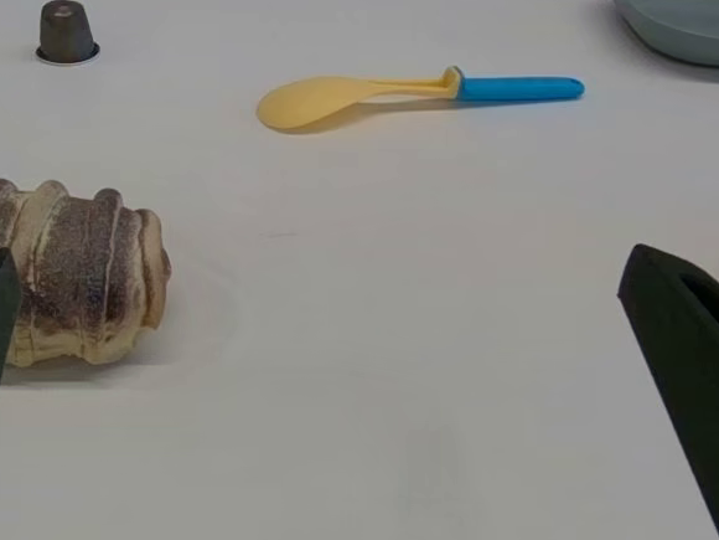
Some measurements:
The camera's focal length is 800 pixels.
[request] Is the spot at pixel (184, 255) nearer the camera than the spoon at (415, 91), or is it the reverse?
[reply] the spot at pixel (184, 255)
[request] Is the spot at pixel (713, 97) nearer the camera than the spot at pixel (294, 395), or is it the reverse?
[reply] the spot at pixel (294, 395)
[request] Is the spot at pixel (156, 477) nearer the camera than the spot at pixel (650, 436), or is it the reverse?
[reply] the spot at pixel (156, 477)
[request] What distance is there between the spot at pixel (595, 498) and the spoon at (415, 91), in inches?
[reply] 9.5 inches
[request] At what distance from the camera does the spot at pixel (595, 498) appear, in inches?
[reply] 9.4 inches
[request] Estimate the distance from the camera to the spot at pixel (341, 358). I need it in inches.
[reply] 10.7 inches
